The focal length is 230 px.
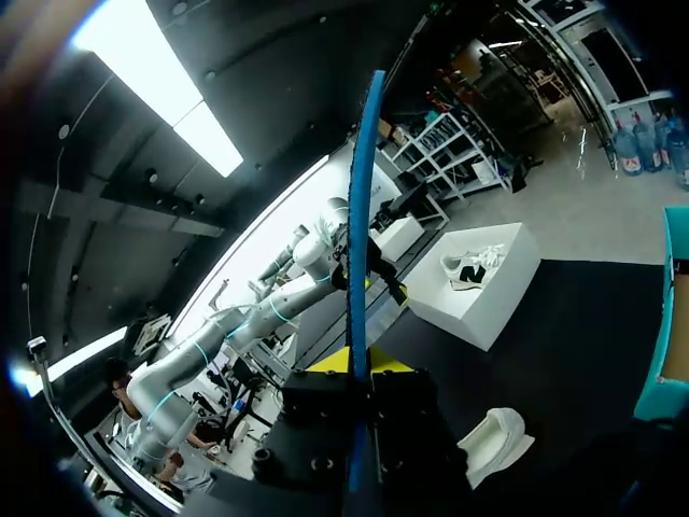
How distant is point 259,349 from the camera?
1934 millimetres

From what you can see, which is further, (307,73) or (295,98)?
(295,98)

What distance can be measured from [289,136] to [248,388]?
14.981ft

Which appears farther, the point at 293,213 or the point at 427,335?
the point at 293,213

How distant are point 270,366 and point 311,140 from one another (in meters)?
4.562

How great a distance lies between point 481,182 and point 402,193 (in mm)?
1808

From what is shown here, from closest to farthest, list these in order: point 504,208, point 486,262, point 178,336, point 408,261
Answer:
point 486,262 → point 408,261 → point 504,208 → point 178,336

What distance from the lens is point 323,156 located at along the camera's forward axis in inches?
179.40

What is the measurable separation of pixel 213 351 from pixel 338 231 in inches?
20.32

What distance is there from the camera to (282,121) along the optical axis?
3.361m

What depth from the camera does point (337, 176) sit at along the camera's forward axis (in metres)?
4.702

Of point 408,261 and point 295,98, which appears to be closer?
point 408,261

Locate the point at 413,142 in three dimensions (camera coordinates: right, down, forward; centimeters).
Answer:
(94.6, -217.9, 353.6)

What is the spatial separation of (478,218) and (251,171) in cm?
433.7

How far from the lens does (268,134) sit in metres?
3.405

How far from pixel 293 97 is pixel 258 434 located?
5.314m

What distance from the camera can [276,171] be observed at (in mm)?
4381

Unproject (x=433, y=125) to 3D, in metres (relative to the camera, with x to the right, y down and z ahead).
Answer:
(1.096, -2.111, 2.828)

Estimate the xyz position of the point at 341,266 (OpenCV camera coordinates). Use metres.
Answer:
(-0.036, 0.003, 0.431)

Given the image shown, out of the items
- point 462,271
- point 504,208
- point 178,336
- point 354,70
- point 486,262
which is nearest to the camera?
point 486,262

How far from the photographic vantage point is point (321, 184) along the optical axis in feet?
15.264

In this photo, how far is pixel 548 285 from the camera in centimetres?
41.4

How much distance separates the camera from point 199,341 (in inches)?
19.68
